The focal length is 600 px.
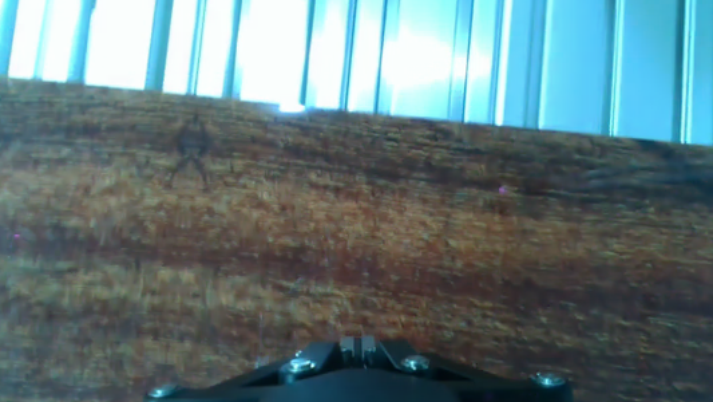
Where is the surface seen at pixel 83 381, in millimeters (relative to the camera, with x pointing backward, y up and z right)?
(-306, -89, -135)

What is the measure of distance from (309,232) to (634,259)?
17.0 centimetres

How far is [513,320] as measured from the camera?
311 mm

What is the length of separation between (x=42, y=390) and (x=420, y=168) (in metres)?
0.218

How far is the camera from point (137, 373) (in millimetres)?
307

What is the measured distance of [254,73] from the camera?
0.319 m

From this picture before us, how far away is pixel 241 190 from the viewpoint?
1.027 feet

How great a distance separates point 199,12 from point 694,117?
10.65 inches

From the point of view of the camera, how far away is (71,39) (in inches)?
12.53

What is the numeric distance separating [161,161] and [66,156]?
1.88 inches

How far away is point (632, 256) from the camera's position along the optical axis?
31.4 centimetres

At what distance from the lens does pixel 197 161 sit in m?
0.313

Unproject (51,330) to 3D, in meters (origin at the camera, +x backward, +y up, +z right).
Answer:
(-0.307, -0.064, -0.151)

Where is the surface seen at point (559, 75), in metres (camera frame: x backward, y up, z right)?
(-0.321, 0.067, 0.109)

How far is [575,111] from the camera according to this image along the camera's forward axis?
32.0 centimetres

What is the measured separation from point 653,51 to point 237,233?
0.796ft

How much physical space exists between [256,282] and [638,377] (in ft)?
0.660

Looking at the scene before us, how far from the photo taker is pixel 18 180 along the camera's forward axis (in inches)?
12.25
